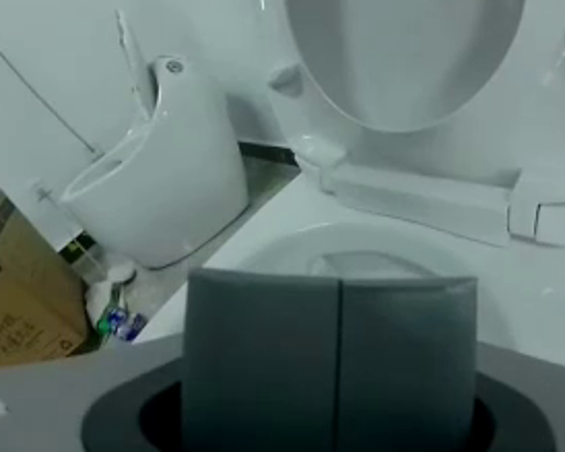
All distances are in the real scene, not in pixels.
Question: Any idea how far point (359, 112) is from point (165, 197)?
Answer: 33.2 inches.

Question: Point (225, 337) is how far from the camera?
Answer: 2.6 inches.

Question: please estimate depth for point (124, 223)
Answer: 38.4 inches.

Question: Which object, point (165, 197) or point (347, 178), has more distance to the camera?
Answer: Point (165, 197).

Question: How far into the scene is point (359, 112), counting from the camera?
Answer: 10.3 inches.

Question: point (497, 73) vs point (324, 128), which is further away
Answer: Point (324, 128).

